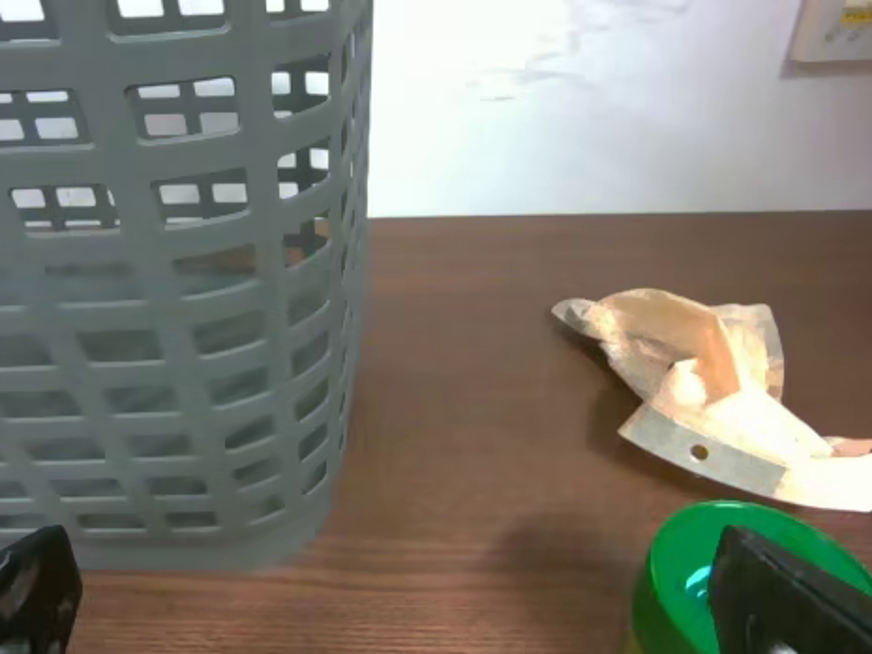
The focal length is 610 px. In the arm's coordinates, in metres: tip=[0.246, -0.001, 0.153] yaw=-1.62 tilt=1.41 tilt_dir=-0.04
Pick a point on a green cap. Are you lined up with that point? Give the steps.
Green cap: pixel (670, 619)
Where the gripper would land if lowered straight down: below the picture
Offset right in the picture: about 0.072 m
Offset up in the picture: about 0.038 m
Picture right, in the arm's axes = (cos(yaw), sin(yaw)) = (cos(-1.62), sin(-1.62)) = (-0.049, -0.999)
Picture up, in the arm's axes = (-sin(yaw), cos(yaw)) = (0.999, -0.049)
Move = offset right * picture right + offset up * picture up = 0.072 * (-0.049, -0.999) + 0.038 * (0.999, -0.049) = (0.034, -0.074) m
Goal = tip + move = (0.246, -0.001) + (0.034, -0.074) = (0.280, -0.075) m
Distance to move = sqrt(0.034^2 + (-0.074)^2) = 0.081 m
Lined up (within 0.02 m)? 0.081 >= 0.02, so no
